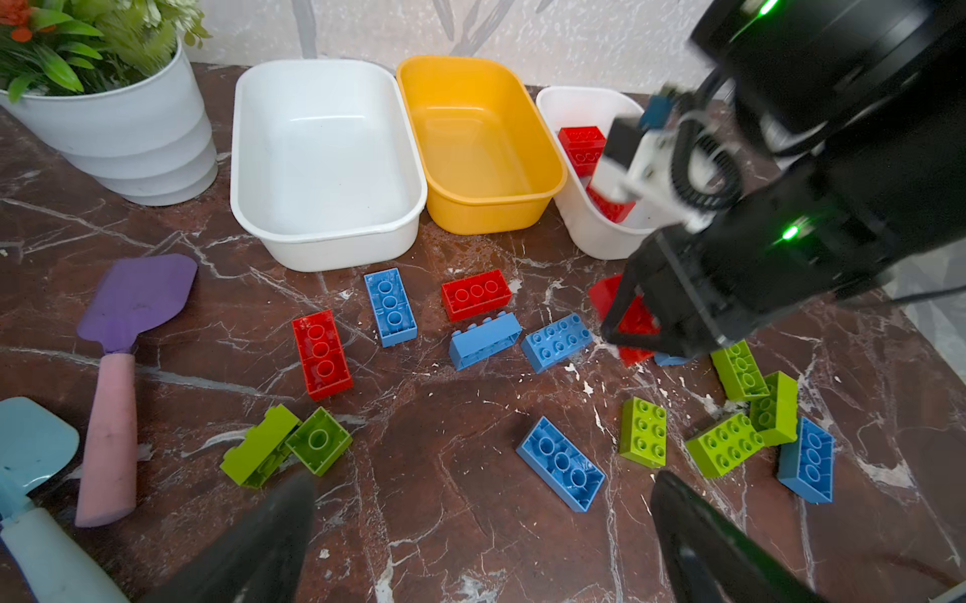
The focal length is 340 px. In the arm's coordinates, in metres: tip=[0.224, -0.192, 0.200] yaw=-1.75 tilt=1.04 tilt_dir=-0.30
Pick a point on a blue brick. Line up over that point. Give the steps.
Blue brick: at (568, 472)
Where the gripper would land: (426, 517)
Offset right in the image ≈ 0.109 m
Offset up in the image ≈ 0.028 m
Image right, in the arm's axes = (cos(yaw), sin(yaw)) = (cos(-1.75), sin(-1.75)) = (-0.178, -0.984)
Image up, in the arm's axes = (-sin(yaw), cos(yaw)) = (0.984, -0.178)
Move = offset right · image right + offset up · image up = 0.109 · (-0.178, -0.984) + 0.028 · (0.984, -0.178) = (0.008, -0.112) m
Target = tip + move = (0.224, -0.192) + (0.008, -0.112) = (0.232, -0.304) m
Length of the move = √(0.008² + (-0.112)²) = 0.112 m
Lined up before the move (within 0.02 m)? 0.112 ≥ 0.02, so no
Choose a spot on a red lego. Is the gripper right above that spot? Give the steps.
Red lego: at (317, 335)
Where the gripper would land: (426, 517)
Offset right in the image ≈ -0.103 m
Offset up in the image ≈ 0.125 m
Image right, in the arm's axes = (cos(yaw), sin(yaw)) = (cos(-1.75), sin(-1.75)) = (-0.178, -0.984)
Image up, in the arm's axes = (-sin(yaw), cos(yaw)) = (0.984, -0.178)
Move = offset right · image right + offset up · image up = -0.103 · (-0.178, -0.984) + 0.125 · (0.984, -0.178) = (0.141, 0.079) m
Target = tip + move = (0.224, -0.192) + (0.141, 0.079) = (0.365, -0.113) m
Length of the move = √(0.141² + 0.079²) = 0.162 m
Lined up (within 0.02 m)? 0.162 ≥ 0.02, so no
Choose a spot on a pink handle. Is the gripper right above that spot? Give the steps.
Pink handle: at (108, 476)
Where the gripper would land: (426, 517)
Offset right in the image ≈ -0.201 m
Offset up in the image ≈ 0.021 m
Image right, in the arm's axes = (cos(yaw), sin(yaw)) = (cos(-1.75), sin(-1.75)) = (-0.178, -0.984)
Image up, in the arm's axes = (-sin(yaw), cos(yaw)) = (0.984, -0.178)
Move = offset right · image right + offset up · image up = -0.201 · (-0.178, -0.984) + 0.021 · (0.984, -0.178) = (0.056, 0.194) m
Target = tip + move = (0.224, -0.192) + (0.056, 0.194) = (0.280, 0.002) m
Length of the move = √(0.056² + 0.194²) = 0.202 m
Lined up (within 0.02 m)? 0.202 ≥ 0.02, so no
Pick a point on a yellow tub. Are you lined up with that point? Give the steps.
Yellow tub: at (494, 170)
Where the gripper would land: (426, 517)
Offset right in the image ≈ 0.060 m
Offset up in the image ≈ 0.368 m
Image right, in the arm's axes = (cos(yaw), sin(yaw)) = (cos(-1.75), sin(-1.75)) = (-0.178, -0.984)
Image up, in the arm's axes = (-sin(yaw), cos(yaw)) = (0.984, -0.178)
Move = offset right · image right + offset up · image up = 0.060 · (-0.178, -0.984) + 0.368 · (0.984, -0.178) = (0.351, -0.125) m
Target = tip + move = (0.224, -0.192) + (0.351, -0.125) = (0.575, -0.317) m
Length of the move = √(0.351² + (-0.125)²) = 0.373 m
Lined up (within 0.02 m)? 0.373 ≥ 0.02, so no
